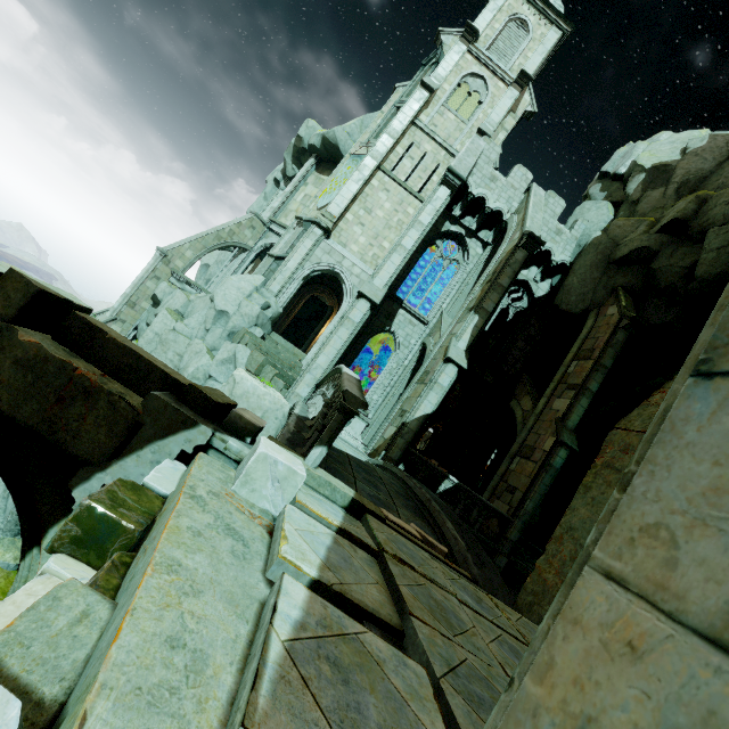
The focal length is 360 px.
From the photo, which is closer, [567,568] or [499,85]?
[567,568]

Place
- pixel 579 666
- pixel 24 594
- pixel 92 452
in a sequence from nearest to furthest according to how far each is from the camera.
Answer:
pixel 579 666, pixel 24 594, pixel 92 452

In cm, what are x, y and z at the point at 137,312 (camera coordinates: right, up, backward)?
(-1387, 316, -2225)

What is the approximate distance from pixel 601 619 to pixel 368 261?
67.4 feet

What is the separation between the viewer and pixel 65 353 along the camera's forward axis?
12.5ft

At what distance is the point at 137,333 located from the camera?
22.4m

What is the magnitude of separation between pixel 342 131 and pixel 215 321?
1674cm

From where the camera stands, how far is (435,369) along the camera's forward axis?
14.8m

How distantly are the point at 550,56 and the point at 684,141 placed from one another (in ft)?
36.7

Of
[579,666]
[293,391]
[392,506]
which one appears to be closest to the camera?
[579,666]

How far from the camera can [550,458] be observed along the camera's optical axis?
48.7 ft

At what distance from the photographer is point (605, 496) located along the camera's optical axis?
4.96 meters

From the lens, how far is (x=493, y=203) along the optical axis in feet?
66.1

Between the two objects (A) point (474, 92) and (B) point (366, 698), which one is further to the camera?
(A) point (474, 92)

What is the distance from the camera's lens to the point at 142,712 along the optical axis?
1162 millimetres

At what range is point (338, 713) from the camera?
4.12 feet

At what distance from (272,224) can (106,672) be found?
2767 centimetres

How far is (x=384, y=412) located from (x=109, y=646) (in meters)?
18.2

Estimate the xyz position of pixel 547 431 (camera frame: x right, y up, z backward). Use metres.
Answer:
(7.99, -2.91, -15.94)

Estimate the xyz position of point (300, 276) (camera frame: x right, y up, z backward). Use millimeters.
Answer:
(-3385, 4643, -19172)

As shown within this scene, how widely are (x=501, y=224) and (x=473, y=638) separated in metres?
21.2

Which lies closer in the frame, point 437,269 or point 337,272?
point 337,272

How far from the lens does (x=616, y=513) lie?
27.8 inches
